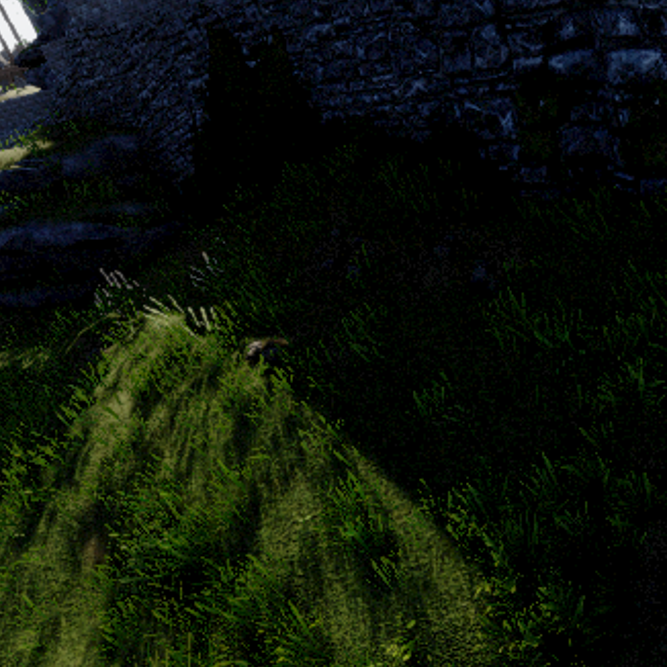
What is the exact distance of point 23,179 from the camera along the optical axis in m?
19.3

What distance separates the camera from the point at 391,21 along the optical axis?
1087 centimetres

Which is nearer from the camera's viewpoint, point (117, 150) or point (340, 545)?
point (340, 545)

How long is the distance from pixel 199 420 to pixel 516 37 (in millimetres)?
7079

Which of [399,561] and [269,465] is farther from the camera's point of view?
[269,465]

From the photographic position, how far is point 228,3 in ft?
46.2

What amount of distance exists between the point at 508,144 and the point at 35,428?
328 inches

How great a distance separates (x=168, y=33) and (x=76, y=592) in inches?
496

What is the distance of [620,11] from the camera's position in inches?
289

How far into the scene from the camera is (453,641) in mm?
5883

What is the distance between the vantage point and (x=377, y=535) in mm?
6809

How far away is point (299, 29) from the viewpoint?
41.7 feet

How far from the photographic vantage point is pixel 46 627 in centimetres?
860

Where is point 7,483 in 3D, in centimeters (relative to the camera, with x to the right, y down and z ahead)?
(-431, 195, 1048)

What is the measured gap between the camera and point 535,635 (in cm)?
567

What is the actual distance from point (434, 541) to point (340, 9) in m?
9.50

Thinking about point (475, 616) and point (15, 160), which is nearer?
point (475, 616)

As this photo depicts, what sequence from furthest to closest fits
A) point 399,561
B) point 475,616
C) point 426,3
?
point 426,3, point 399,561, point 475,616

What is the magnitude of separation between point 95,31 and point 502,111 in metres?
13.4

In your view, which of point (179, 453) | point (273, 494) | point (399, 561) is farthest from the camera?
point (179, 453)

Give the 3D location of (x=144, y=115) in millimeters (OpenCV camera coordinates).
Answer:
(-5005, -6076, 18649)

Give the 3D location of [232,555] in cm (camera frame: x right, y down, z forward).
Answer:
(-96, 229, 769)

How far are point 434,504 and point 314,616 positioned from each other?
148 cm
